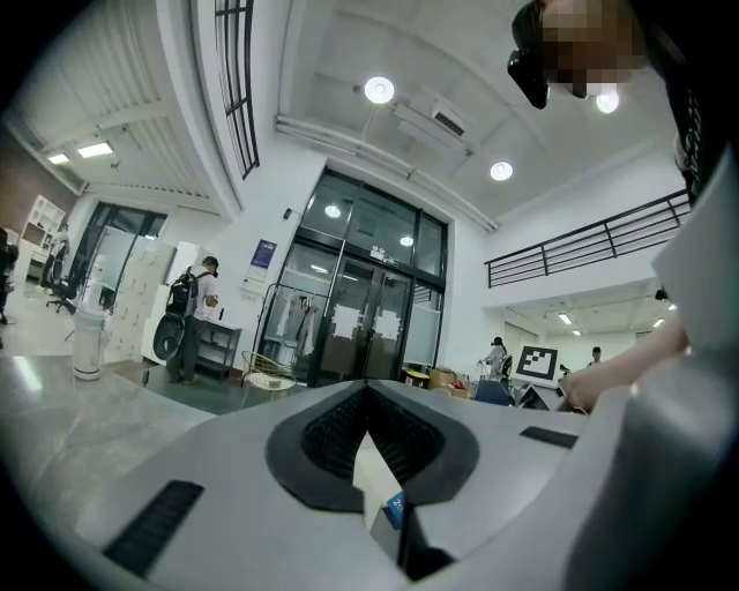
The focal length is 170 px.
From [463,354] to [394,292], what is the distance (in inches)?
81.15

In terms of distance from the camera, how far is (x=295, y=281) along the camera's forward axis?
276.6 centimetres

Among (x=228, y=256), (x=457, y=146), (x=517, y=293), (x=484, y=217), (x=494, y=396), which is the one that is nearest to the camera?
(x=494, y=396)

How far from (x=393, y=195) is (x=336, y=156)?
1533mm

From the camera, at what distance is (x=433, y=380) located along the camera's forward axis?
2.840 metres

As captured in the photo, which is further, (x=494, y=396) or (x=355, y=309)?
(x=355, y=309)

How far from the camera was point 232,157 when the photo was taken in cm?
150.0

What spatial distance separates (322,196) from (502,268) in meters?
4.444

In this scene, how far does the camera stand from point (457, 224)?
392.7 cm

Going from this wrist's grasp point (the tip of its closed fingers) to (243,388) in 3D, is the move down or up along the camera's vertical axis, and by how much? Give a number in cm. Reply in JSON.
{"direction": "down", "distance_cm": 113.7}

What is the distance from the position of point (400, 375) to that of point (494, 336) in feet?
9.194

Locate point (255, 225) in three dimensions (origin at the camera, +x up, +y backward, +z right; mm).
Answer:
(1094, -2387, -1716)

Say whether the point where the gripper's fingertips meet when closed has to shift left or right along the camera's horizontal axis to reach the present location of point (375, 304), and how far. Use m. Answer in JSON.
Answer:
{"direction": "right", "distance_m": 0.195}

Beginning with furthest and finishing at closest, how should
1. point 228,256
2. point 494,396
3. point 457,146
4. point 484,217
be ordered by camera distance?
point 484,217, point 457,146, point 228,256, point 494,396

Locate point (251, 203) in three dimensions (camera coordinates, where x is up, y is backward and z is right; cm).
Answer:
(150.9, -239.1, -187.3)

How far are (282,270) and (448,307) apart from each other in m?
3.318

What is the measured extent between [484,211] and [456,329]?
3346 mm

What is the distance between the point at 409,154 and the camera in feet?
10.939

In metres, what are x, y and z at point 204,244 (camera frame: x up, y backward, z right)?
(0.777, -2.053, -2.435)

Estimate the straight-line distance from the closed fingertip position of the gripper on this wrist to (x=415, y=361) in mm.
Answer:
3601

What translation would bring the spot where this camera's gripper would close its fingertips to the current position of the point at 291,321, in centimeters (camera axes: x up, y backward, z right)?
(-35.8, -244.7, -113.4)

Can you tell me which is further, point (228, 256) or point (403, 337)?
point (403, 337)

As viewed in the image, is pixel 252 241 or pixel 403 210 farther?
pixel 403 210

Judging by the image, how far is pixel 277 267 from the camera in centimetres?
243.1

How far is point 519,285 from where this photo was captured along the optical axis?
10.013ft

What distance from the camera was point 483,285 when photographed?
3889 millimetres

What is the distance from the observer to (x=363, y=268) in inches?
125.41
